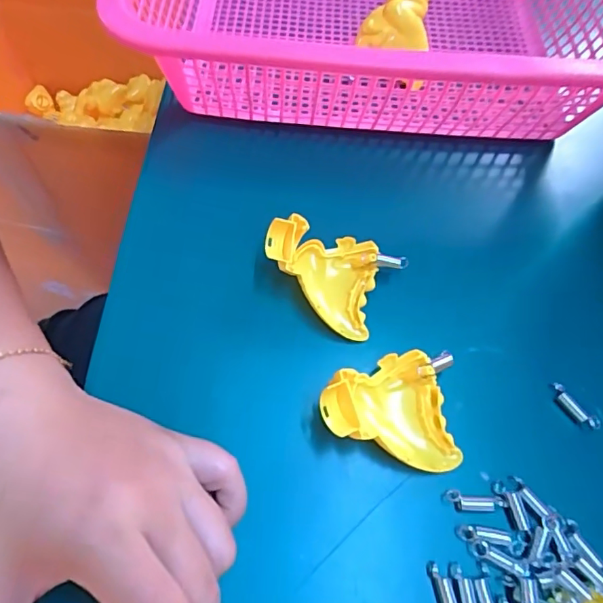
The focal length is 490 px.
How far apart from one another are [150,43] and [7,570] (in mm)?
247

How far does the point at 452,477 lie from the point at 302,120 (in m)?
0.236

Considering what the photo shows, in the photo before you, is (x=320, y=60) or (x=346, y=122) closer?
(x=320, y=60)

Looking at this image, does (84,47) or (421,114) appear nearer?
(421,114)

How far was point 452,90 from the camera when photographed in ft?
0.966

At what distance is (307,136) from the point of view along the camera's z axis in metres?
0.346

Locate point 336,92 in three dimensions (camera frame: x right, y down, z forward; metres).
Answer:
(0.021, -0.129, 0.288)

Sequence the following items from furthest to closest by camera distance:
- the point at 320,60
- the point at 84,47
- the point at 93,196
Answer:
the point at 84,47, the point at 93,196, the point at 320,60

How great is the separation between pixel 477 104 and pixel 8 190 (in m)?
0.490

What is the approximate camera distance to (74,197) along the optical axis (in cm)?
52.1

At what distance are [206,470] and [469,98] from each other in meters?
0.261

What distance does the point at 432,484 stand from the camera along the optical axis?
0.261m

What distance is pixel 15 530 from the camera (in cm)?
18.5

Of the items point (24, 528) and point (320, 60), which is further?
point (320, 60)

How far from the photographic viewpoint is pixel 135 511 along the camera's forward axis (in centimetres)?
19.3

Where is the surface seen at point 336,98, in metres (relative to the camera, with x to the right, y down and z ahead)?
(0.022, -0.129, 0.297)

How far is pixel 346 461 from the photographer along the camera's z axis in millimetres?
278

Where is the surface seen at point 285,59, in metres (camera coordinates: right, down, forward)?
(-0.009, -0.130, 0.249)

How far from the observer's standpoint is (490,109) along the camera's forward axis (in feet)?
1.011

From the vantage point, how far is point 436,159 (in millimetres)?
351

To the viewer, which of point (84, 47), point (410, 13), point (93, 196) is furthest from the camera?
point (84, 47)

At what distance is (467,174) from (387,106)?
0.089m

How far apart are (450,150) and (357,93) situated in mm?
97
